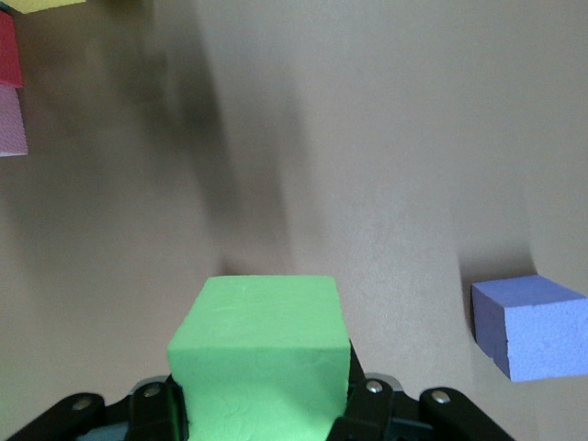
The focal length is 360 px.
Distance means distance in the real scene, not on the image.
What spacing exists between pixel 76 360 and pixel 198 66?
0.998ft

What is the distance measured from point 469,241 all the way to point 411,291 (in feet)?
0.221

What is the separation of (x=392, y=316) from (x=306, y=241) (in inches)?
4.10

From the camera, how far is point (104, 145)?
320mm

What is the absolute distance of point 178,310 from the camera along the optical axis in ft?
1.093

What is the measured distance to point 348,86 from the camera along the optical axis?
0.987 ft

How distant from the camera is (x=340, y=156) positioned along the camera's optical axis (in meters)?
0.308

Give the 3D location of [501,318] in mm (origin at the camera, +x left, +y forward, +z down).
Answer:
(-153, 263, 72)

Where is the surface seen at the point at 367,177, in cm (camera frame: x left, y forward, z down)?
(-6.2, 30.9, -3.8)

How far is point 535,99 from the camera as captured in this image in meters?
0.293

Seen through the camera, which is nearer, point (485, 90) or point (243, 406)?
point (243, 406)

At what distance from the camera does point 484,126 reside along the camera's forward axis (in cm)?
29.8

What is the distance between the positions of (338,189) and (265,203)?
66 mm

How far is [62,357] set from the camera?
34.7 cm

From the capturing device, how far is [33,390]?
35.3 cm

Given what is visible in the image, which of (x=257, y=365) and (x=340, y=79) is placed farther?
(x=340, y=79)

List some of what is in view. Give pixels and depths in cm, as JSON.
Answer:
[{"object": "green block", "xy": [260, 355], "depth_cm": 11.2}, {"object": "purple block", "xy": [533, 325], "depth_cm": 25.4}]

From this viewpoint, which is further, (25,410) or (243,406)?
(25,410)
